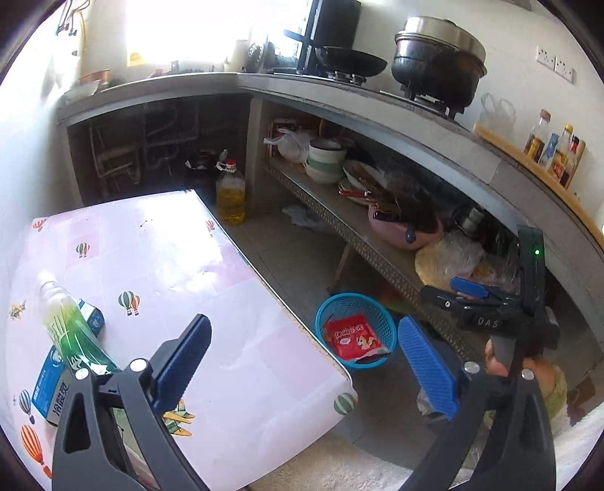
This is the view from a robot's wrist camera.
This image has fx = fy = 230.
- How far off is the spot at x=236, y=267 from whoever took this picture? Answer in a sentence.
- Relative to the camera, the spot at x=236, y=267 sits at a depth of 38.3 cm.
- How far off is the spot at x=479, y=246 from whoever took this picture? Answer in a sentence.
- Relative to the camera, the spot at x=479, y=246 sits at a depth of 50.0 cm.
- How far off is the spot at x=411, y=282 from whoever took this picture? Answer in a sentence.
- Relative to the camera, the spot at x=411, y=282 sits at a depth of 59.3 cm.
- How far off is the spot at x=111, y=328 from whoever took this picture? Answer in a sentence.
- Relative to the camera, the spot at x=111, y=328 sits at a depth of 24.5 cm.
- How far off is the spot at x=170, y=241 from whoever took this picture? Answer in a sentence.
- Relative to the camera, the spot at x=170, y=241 sits at a depth of 39.6 cm.
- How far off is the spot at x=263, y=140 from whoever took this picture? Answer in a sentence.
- Relative to the camera, the spot at x=263, y=140 sits at a depth of 99.5 cm.
